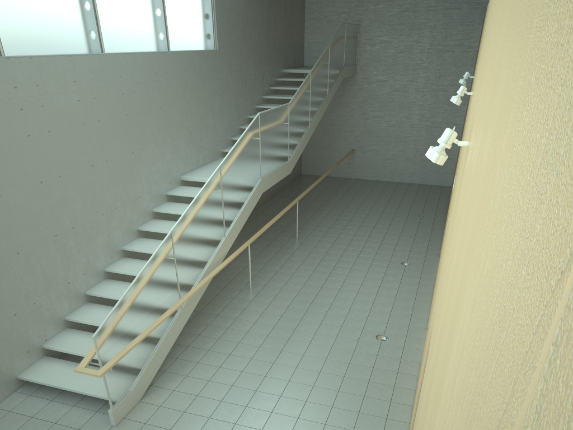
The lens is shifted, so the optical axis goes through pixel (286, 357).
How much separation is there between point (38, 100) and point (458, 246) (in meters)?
5.82

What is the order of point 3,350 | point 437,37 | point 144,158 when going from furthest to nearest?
point 437,37
point 144,158
point 3,350

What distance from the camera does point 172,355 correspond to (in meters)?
6.55

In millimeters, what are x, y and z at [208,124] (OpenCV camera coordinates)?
(-1502, -4509, 9213)

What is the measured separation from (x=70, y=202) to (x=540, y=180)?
22.4ft

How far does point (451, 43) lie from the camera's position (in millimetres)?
12436

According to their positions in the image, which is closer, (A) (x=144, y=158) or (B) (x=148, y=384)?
(B) (x=148, y=384)

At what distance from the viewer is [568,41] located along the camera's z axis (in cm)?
32

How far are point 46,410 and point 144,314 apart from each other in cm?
161

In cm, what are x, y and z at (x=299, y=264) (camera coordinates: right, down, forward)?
(24, -180, 923)

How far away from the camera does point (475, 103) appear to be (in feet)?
9.46

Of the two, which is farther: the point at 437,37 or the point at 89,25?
the point at 437,37

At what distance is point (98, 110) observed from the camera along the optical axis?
6.35 m

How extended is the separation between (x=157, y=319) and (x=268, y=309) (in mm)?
2422

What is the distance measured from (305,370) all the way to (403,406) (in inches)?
53.0

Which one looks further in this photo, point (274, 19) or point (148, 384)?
point (274, 19)

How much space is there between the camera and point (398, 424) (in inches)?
212

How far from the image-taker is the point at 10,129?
16.9 ft

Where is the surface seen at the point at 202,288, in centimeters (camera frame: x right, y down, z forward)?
(-119, -98, 678)

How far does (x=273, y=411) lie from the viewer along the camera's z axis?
219 inches

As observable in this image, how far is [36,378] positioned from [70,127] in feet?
10.4

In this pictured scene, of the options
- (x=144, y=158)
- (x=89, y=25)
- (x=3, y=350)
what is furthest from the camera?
(x=144, y=158)

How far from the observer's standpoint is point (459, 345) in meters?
0.72
